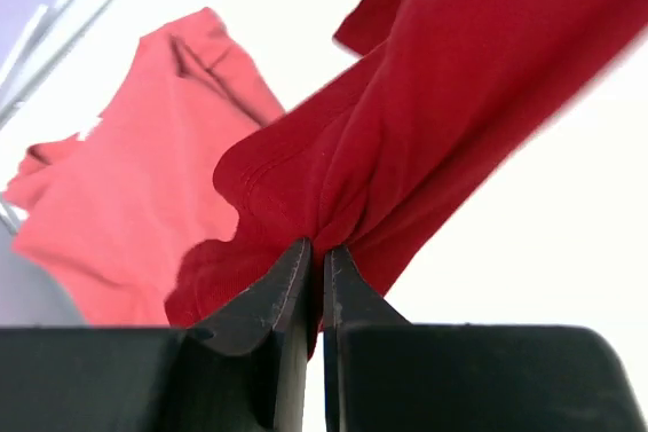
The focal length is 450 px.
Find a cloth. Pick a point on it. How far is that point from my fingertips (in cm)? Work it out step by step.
Where the fingertips would meet: pixel (319, 249), depth ~ 14.9 cm
Cloth: pixel (118, 202), depth ~ 38.5 cm
Ahead = object depth - fingertip depth = 38.5 - 14.9 = 23.6 cm
Right of the fingertips ~ -18.3 cm
Down from the fingertips ~ -1.4 cm
Distance = sqrt(ahead**2 + right**2 + down**2) = sqrt(23.6**2 + (-18.3)**2 + (-1.4)**2) = 29.9 cm
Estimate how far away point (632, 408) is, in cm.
3.1
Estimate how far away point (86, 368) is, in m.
0.032
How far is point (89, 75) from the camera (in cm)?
41.8
